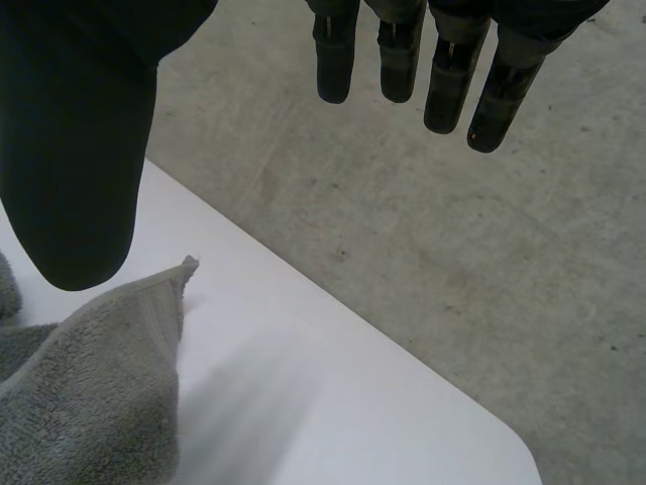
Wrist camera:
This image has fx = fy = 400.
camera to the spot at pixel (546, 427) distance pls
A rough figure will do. about 66 centimeters
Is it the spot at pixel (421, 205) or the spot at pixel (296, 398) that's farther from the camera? the spot at pixel (421, 205)
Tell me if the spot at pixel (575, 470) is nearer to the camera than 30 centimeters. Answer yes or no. no
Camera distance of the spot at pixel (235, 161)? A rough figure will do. about 73 centimeters
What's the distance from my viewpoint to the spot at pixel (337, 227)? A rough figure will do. about 70 centimeters
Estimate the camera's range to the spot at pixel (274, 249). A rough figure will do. about 74 centimeters
